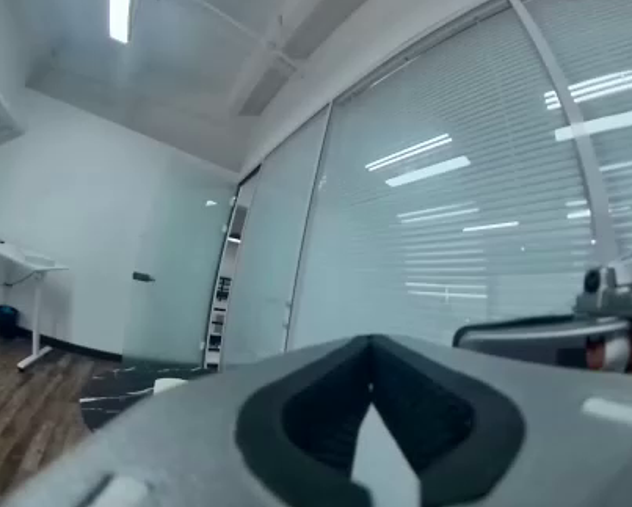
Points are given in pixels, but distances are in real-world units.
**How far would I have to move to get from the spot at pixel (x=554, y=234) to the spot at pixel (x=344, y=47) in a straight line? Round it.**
180 centimetres.

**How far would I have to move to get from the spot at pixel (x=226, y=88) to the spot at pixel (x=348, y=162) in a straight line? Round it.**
281 centimetres.

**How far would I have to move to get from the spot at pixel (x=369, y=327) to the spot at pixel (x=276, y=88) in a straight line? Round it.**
295 centimetres.

